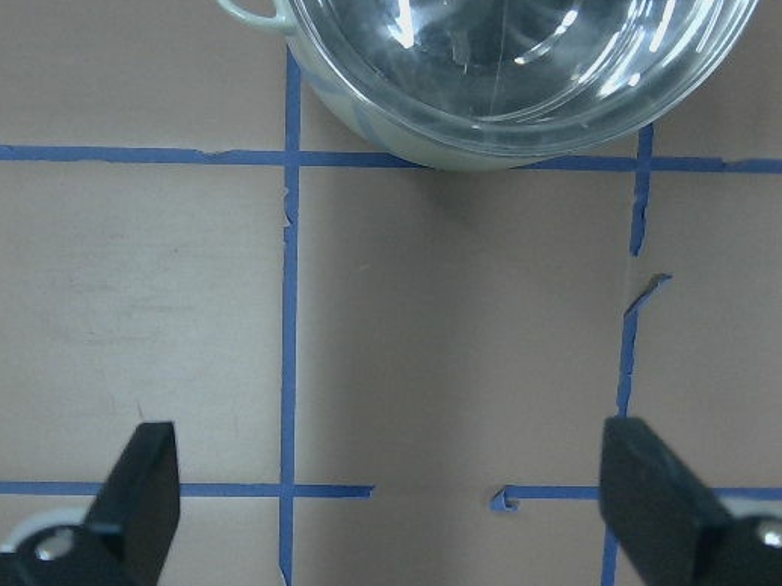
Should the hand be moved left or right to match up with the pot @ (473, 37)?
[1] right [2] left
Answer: [1]
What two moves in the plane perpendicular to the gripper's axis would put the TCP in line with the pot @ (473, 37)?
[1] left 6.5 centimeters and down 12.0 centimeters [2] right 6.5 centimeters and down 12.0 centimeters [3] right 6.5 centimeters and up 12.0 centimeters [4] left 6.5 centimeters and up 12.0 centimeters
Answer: [3]
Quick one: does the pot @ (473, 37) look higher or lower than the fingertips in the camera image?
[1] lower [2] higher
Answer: [2]
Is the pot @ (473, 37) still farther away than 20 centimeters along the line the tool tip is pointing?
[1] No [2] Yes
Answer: [2]
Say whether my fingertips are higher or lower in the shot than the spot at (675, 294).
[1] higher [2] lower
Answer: [2]
